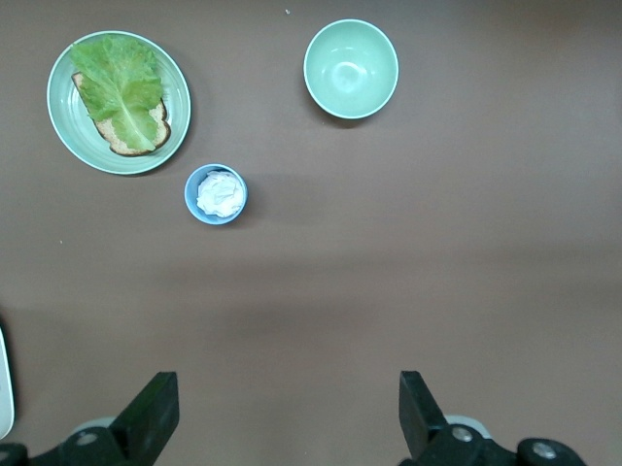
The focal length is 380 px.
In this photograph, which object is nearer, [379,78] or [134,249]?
[379,78]

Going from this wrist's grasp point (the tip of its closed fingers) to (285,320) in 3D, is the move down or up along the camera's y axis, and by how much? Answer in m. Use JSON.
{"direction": "down", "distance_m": 0.078}

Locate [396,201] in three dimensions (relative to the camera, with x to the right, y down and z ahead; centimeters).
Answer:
(13.3, -5.8, 61.4)

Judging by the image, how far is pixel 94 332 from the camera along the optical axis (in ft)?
1.999

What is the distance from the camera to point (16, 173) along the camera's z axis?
56.5cm

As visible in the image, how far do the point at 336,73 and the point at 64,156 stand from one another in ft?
1.415

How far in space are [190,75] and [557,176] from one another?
614 millimetres

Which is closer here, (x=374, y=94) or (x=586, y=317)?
(x=374, y=94)

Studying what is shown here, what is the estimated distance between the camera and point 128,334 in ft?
2.013

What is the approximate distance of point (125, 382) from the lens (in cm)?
62.5

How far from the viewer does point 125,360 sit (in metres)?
0.620

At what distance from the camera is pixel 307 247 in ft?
2.015

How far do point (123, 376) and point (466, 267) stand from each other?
60.5cm

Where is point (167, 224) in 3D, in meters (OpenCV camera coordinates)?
(-0.231, -0.020, 0.593)

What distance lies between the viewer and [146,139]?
0.523m

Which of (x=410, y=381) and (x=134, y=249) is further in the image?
(x=134, y=249)

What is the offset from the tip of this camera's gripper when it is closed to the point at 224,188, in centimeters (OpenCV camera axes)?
(-11.7, -13.1, 36.9)

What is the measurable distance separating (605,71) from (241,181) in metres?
0.613

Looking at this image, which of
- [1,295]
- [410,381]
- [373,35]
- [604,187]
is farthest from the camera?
[604,187]

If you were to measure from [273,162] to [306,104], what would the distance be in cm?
10.3

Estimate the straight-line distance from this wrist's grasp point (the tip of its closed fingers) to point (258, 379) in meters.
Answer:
0.517

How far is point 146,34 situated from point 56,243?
0.347m

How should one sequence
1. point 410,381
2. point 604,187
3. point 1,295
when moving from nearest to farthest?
1. point 410,381
2. point 1,295
3. point 604,187

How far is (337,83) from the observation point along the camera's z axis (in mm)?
568

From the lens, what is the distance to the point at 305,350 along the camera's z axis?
63.9cm

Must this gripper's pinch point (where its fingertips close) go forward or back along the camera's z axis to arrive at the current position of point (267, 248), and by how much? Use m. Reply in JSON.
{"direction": "forward", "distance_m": 0.446}

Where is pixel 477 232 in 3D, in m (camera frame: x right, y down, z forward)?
(0.275, -0.008, 0.631)
